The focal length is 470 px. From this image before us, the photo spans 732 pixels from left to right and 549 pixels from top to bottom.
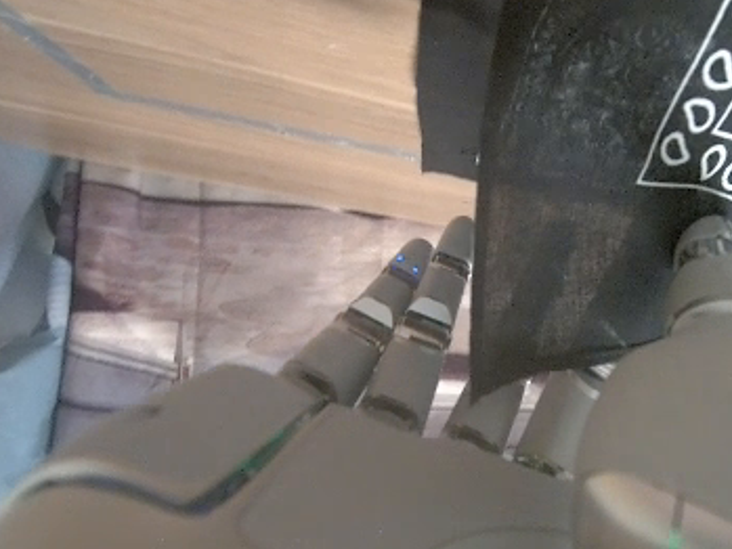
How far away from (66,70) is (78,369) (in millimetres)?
379

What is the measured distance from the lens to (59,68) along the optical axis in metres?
0.373

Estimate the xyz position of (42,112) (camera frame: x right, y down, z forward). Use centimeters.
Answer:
(-25.3, -11.9, 48.8)

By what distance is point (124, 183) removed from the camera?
667mm

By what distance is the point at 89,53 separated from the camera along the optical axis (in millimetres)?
340

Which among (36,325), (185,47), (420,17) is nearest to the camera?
(420,17)

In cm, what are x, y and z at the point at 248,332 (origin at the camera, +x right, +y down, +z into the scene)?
(-14.2, 7.3, 66.2)

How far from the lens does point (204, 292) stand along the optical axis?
68.1 centimetres

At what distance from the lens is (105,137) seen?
0.531 m

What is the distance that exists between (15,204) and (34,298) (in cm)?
10.2

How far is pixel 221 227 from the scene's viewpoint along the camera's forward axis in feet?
2.239

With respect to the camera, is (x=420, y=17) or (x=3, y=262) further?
(x=3, y=262)

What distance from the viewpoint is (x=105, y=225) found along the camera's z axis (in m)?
0.664

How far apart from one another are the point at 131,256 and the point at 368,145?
1.342 feet

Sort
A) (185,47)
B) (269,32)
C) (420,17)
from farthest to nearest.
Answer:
(185,47)
(269,32)
(420,17)

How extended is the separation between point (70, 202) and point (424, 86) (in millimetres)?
540

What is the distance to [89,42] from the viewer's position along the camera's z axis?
32.4 centimetres

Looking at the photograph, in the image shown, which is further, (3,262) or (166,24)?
(3,262)

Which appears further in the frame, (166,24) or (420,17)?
(166,24)

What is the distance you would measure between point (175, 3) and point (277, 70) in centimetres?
5.4

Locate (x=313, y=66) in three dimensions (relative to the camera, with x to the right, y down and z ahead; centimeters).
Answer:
(-2.3, -10.2, 28.1)

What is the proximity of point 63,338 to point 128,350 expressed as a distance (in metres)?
0.061

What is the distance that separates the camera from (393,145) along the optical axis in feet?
1.228
